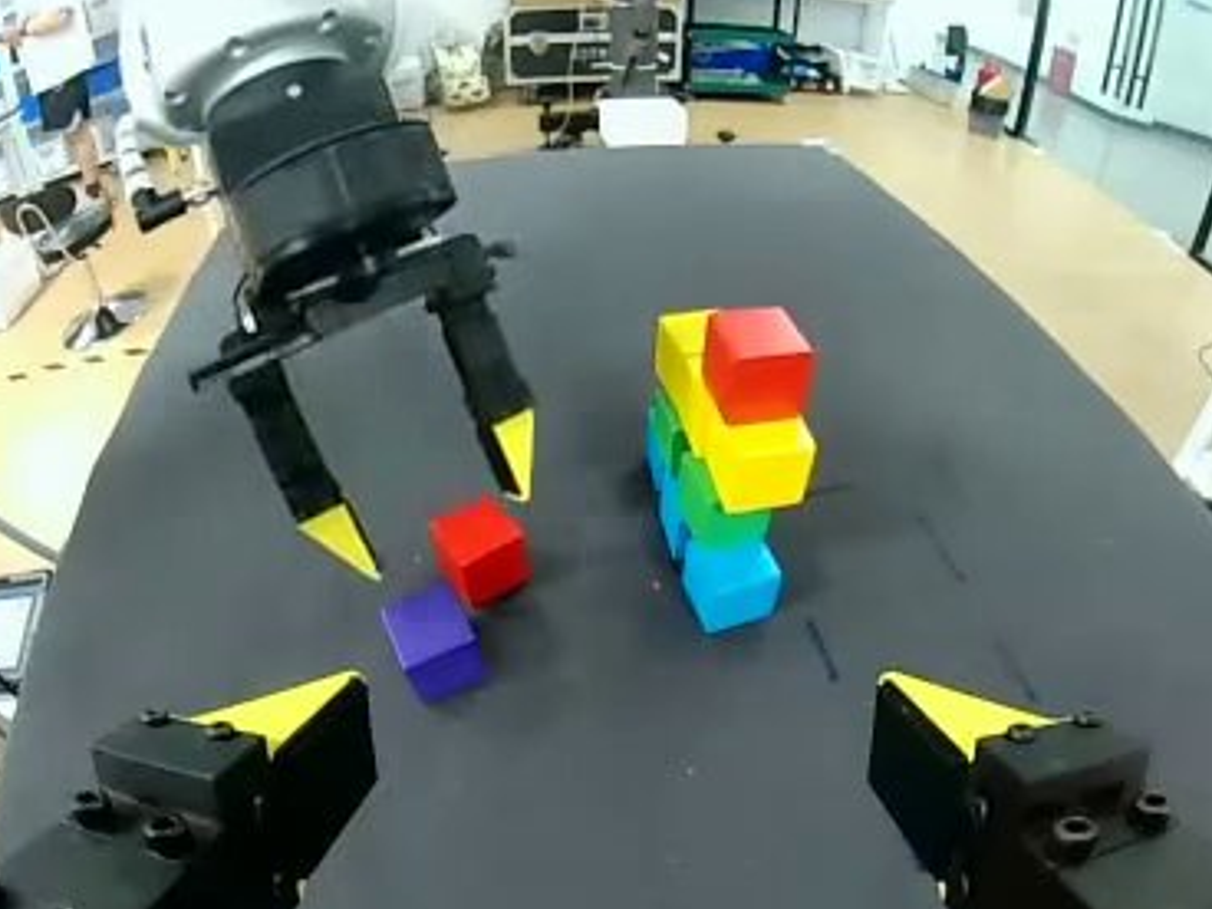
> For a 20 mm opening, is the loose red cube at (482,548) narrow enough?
No.
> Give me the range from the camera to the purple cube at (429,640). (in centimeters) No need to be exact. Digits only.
24
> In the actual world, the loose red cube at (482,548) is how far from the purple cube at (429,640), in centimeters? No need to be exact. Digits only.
5
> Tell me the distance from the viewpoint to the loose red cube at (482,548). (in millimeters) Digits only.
273
